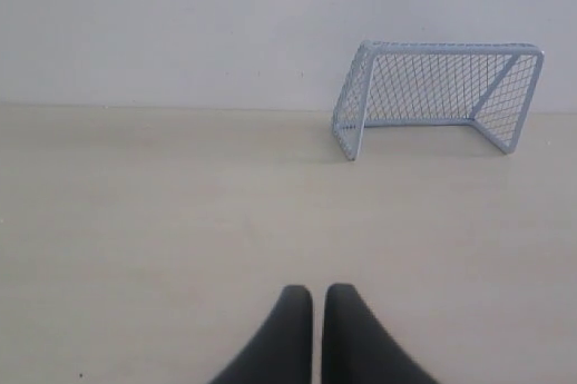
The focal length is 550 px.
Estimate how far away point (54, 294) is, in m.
0.379
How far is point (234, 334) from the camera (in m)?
0.363
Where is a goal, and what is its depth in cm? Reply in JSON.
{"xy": [439, 95], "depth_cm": 67.8}
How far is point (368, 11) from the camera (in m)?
0.636
